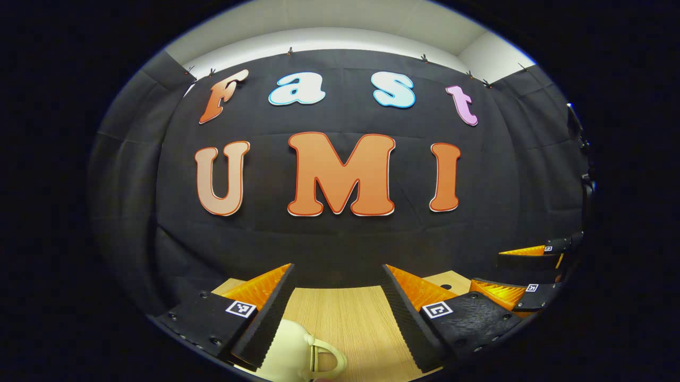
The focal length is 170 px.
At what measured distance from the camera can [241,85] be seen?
549mm

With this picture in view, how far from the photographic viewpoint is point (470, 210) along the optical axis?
64.3cm

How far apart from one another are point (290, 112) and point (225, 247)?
72.9 cm

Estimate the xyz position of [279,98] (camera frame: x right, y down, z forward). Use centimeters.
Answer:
(-25.3, -44.7, 57.1)

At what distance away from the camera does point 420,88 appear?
23.35 inches

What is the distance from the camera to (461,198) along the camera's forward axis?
630 millimetres

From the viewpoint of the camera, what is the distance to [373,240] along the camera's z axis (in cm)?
66.1

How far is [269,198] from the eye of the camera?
1.982ft

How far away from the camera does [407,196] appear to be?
0.643 metres

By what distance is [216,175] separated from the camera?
58.0cm

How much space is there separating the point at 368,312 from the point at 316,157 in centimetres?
71.3

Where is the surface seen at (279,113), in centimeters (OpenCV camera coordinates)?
(-24.0, -36.4, 57.6)

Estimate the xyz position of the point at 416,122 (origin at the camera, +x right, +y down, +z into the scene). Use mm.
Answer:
(325, -344, 610)

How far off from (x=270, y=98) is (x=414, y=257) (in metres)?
1.023

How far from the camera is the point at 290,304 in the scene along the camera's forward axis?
1.823 feet

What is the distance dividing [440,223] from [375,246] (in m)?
0.324

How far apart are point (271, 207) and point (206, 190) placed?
33.0 cm

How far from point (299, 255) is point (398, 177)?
0.541 metres
